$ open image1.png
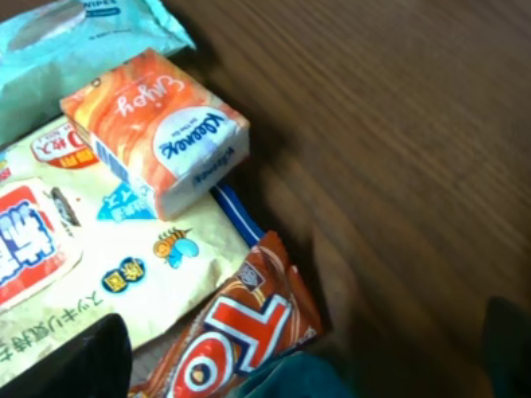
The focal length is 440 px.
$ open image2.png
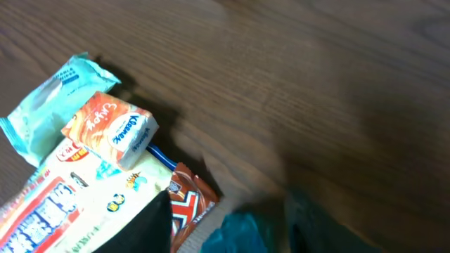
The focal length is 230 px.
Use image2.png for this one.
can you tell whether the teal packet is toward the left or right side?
Left.
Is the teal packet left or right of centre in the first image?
Left.
